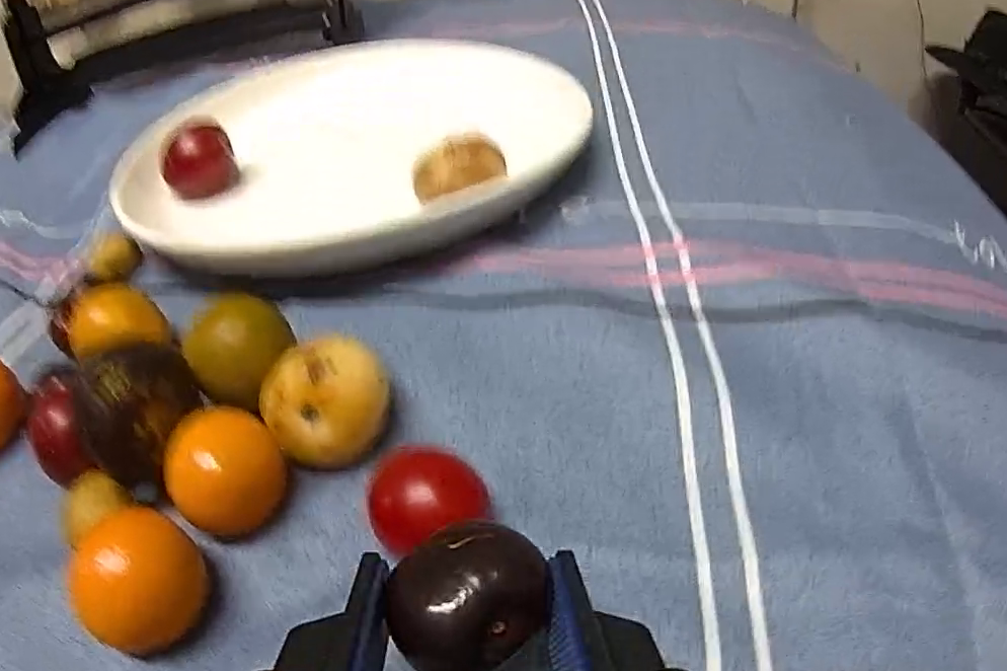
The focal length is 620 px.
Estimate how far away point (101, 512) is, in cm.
15.9
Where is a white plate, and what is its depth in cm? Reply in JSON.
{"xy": [328, 133], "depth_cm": 34.2}
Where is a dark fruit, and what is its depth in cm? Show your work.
Position in the image: (469, 595)
Edge pixels: (400, 651), (534, 547)
Span in the image = √((534 - 400)² + (651 - 547)²) = 170 px
Actual span ≈ 3.2 cm
Depth = focal length × actual span / span in the image = 620 × 3.2 / 170 = 11.7 cm
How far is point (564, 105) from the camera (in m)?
0.298
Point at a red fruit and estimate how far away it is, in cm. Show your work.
Position in the image: (424, 490)
Edge pixels: (369, 514), (472, 469)
Span in the image = √((472 - 369)² + (514 - 469)²) = 112 px
Actual span ≈ 2.9 cm
Depth = focal length × actual span / span in the image = 620 × 2.9 / 112 = 16.1 cm
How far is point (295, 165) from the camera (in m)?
0.318
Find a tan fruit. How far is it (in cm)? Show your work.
Position in the image: (323, 398)
Edge pixels: (295, 347), (362, 457)
Span in the image = √((362 - 295)² + (457 - 347)²) = 129 px
Actual span ≈ 3.8 cm
Depth = focal length × actual span / span in the image = 620 × 3.8 / 129 = 18.3 cm
